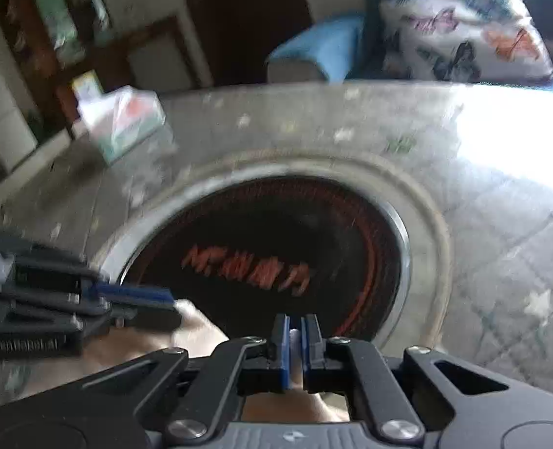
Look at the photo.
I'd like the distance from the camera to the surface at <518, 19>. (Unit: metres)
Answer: 0.993
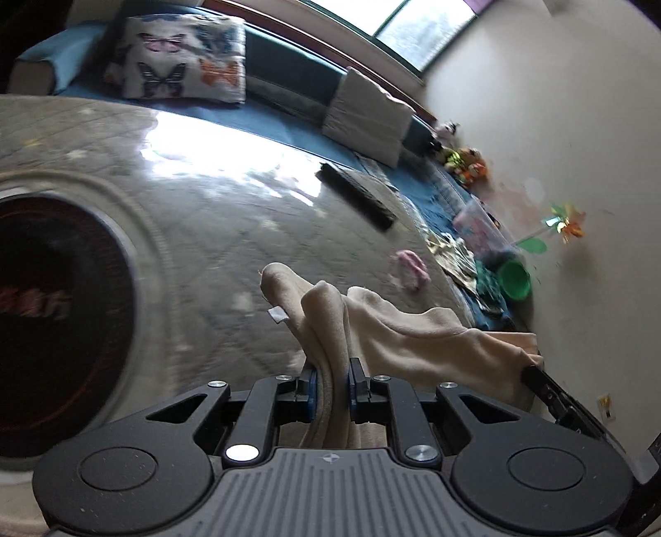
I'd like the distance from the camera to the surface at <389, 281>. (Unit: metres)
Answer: 0.415
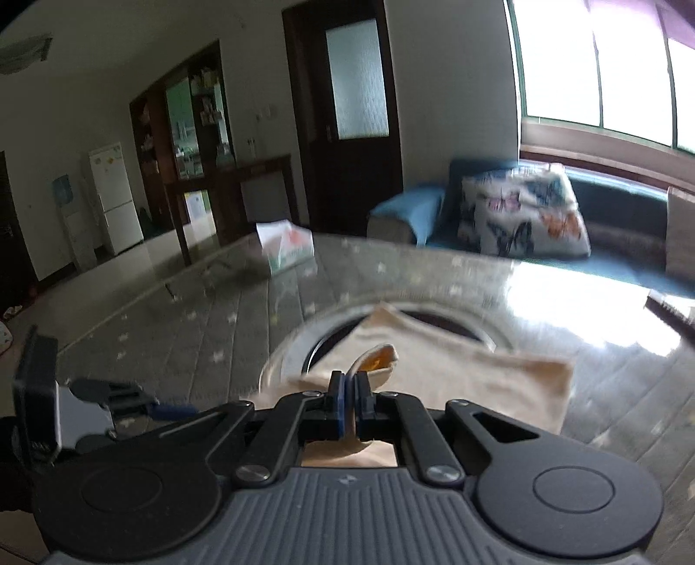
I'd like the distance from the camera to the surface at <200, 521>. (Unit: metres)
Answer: 0.040
